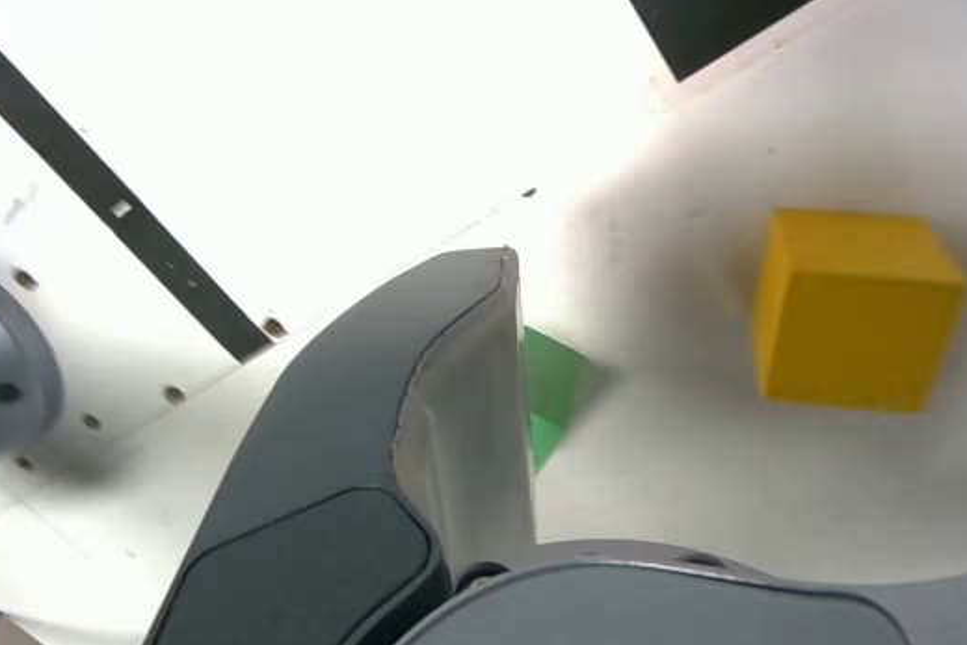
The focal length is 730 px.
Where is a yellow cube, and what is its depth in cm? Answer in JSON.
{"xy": [860, 298], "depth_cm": 17.2}
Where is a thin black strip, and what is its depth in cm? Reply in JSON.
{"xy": [237, 329], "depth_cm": 27.0}
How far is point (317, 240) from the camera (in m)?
0.243
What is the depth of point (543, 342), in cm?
24.1
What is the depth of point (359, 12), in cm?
20.0
